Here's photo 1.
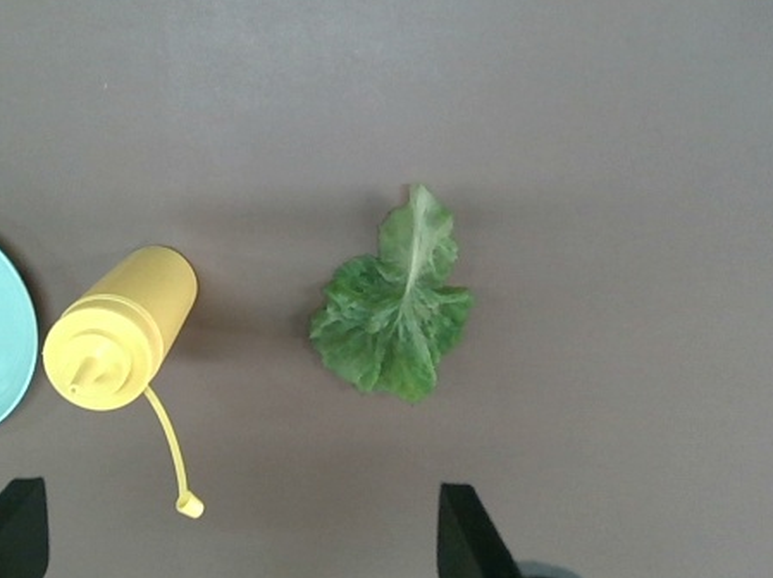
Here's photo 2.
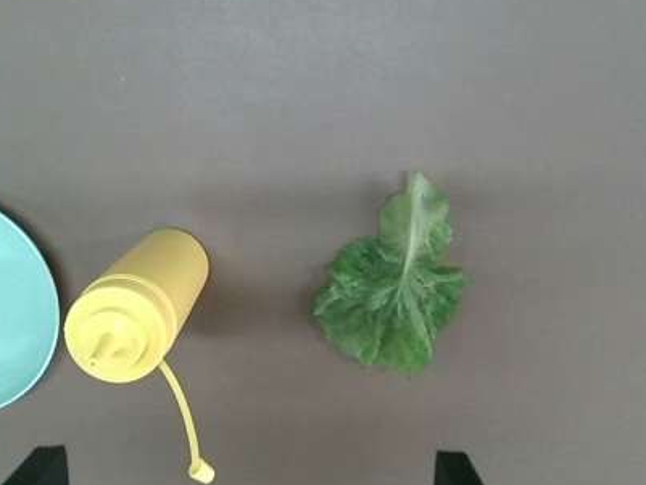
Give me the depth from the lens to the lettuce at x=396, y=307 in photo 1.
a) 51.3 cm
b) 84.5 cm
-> a
